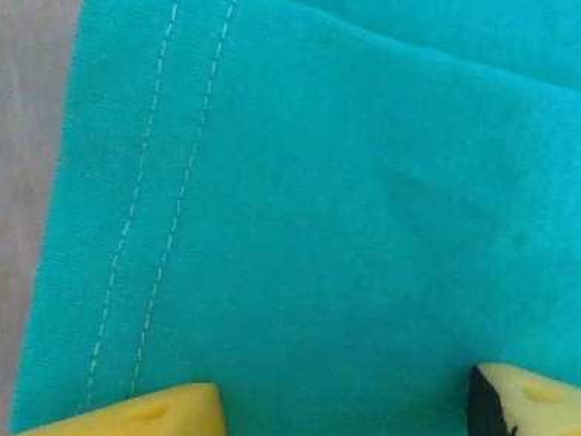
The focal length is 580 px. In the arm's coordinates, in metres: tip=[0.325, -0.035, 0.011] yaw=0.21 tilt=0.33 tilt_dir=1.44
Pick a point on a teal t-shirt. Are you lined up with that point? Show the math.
Teal t-shirt: at (459, 195)
Spot straight below the gripper: (341, 393)
Error right in the picture ≈ 0.020 m
Error up in the picture ≈ 0.032 m
Picture right, in the arm's axes = (cos(yaw), sin(yaw)) = (cos(0.21), sin(0.21)) = (0.978, 0.208)
Picture up, in the arm's axes = (-sin(yaw), cos(yaw)) = (-0.208, 0.978)
Move = error right * picture right + error up * picture up = 0.020 * (0.978, 0.208) + 0.032 * (-0.208, 0.978) = (0.013, 0.035) m
Goal = tip + move = (0.325, -0.035) + (0.013, 0.035) = (0.338, 0.000) m
Length of the move = sqrt(0.013^2 + 0.035^2) = 0.037 m
Lined up (within 0.02 m)? 0.037 >= 0.02, so no
